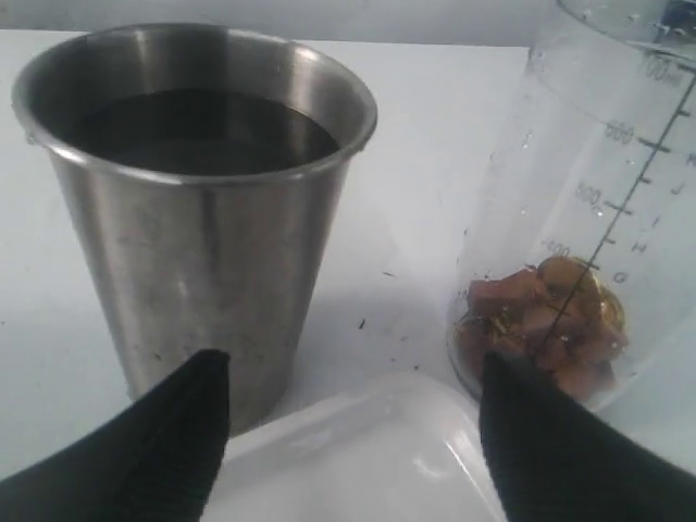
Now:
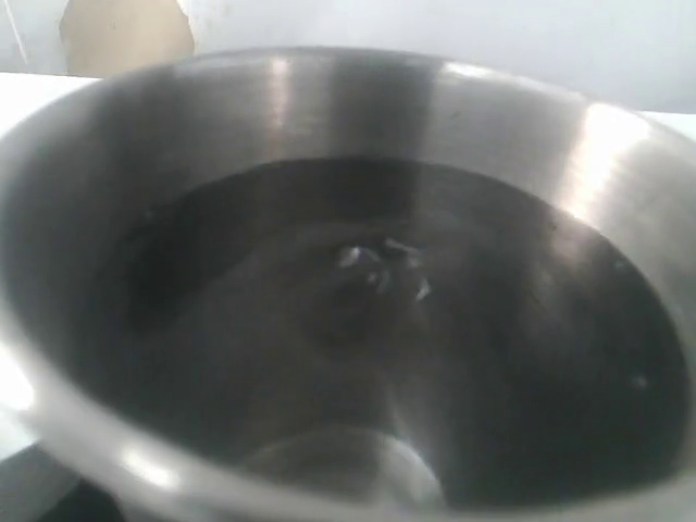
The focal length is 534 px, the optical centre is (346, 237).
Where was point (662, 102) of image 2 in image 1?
[418, 32]
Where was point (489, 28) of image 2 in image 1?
out of view
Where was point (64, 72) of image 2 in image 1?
out of view
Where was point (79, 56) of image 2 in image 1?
out of view
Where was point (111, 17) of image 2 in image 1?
out of view
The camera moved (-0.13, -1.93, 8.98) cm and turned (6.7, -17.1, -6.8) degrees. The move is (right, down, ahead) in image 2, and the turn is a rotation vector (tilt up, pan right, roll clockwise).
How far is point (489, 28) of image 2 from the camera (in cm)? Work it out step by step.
In image 1: out of view, so can't triangulate
Estimated depth ≈ 44.6 cm
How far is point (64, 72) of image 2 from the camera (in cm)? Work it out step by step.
In image 1: out of view, so can't triangulate
Estimated depth ≈ 47.3 cm
